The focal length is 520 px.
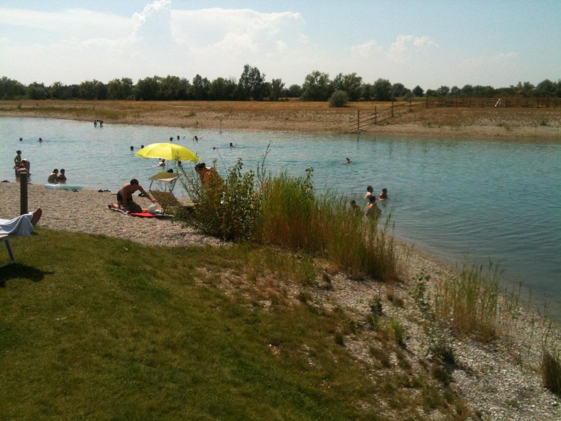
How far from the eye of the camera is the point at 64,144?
131ft

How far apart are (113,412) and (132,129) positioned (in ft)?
169

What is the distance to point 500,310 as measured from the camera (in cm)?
832

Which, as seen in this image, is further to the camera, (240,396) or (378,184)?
(378,184)

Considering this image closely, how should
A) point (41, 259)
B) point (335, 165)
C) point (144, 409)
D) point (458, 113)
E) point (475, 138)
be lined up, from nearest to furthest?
point (144, 409), point (41, 259), point (335, 165), point (475, 138), point (458, 113)

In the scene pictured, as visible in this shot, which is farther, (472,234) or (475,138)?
(475,138)

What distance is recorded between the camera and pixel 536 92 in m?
67.0

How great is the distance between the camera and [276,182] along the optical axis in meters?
11.4

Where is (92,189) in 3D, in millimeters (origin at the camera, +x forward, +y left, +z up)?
(20988, 7635, 859)

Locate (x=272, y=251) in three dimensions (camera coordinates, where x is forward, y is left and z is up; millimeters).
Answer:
(9961, 151, -800)

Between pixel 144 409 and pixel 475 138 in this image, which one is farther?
pixel 475 138

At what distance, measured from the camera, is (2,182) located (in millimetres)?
19380

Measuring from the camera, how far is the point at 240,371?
5.61m

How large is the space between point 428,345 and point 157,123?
182ft

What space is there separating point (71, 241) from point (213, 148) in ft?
95.9

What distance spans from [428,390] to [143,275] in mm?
4335

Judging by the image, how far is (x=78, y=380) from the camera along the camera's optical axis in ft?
15.9

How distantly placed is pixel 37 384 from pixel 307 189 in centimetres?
778

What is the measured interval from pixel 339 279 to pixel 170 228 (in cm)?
420

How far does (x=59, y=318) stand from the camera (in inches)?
235

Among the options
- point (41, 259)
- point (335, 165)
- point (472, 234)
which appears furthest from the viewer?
point (335, 165)

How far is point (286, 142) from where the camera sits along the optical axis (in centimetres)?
4234

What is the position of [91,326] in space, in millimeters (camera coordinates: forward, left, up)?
(5896, 2157, -1325)
